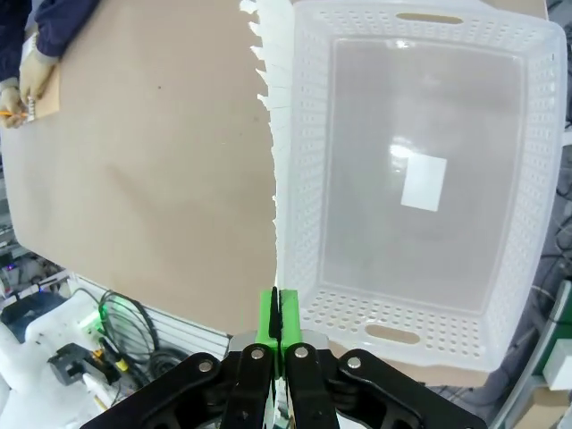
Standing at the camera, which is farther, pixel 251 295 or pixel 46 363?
pixel 46 363

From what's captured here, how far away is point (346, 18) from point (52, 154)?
61.1 cm

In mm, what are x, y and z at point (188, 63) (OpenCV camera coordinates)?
(-119, -191, 349)

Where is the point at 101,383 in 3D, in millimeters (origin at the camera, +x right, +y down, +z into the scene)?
(-677, 594, 949)

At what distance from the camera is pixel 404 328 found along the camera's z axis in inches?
11.28

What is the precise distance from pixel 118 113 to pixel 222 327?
1.152 feet

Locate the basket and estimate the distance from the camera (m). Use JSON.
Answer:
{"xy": [527, 224], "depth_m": 0.212}

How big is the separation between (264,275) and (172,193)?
0.164 m

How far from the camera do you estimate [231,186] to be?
372mm

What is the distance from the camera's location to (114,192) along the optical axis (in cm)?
46.7

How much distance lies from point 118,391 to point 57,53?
3.412 ft

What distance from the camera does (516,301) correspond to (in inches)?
8.37

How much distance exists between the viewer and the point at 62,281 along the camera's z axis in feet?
7.234

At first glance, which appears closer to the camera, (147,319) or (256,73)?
(256,73)

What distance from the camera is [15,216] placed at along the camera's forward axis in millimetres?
722

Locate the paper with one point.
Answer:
(275, 107)

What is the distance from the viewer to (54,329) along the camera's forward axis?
2.366 ft

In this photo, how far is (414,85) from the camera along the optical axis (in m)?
0.260
